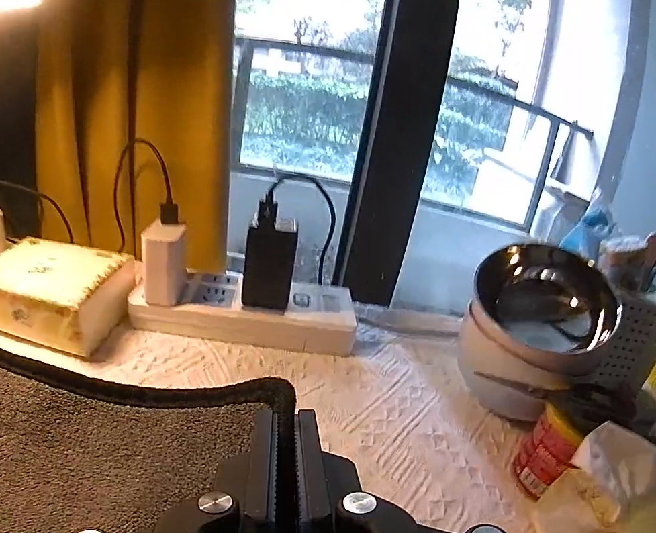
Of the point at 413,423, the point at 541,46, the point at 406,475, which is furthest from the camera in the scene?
the point at 541,46

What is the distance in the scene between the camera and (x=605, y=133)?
1.67 meters

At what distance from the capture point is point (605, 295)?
10.53 inches

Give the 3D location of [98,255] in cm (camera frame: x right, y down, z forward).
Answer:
(-18.7, -1.3, 30.2)

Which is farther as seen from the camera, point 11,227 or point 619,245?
point 11,227

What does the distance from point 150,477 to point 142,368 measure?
0.14 m

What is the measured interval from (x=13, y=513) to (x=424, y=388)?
11.33 inches

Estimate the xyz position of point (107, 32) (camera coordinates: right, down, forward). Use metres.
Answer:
(-0.180, -0.209, 0.279)

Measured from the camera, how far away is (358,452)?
9.49 inches

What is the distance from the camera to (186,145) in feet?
1.08

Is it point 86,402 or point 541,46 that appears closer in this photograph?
point 86,402

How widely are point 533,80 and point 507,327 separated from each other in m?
2.18

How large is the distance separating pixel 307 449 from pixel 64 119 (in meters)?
0.37

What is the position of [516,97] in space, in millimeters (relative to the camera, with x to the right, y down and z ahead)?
(973, -876, 1840)

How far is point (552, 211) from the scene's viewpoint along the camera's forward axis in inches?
74.93

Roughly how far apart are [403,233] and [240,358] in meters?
0.26

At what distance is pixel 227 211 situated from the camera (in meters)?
0.37

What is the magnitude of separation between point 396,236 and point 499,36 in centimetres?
191.4

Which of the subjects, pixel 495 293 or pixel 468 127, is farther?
pixel 468 127

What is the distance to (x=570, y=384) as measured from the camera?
0.23m

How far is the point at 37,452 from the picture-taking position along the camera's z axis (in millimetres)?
138

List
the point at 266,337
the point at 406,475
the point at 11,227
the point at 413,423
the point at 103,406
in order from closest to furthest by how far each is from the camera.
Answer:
the point at 103,406, the point at 406,475, the point at 413,423, the point at 266,337, the point at 11,227

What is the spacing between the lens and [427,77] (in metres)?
0.41
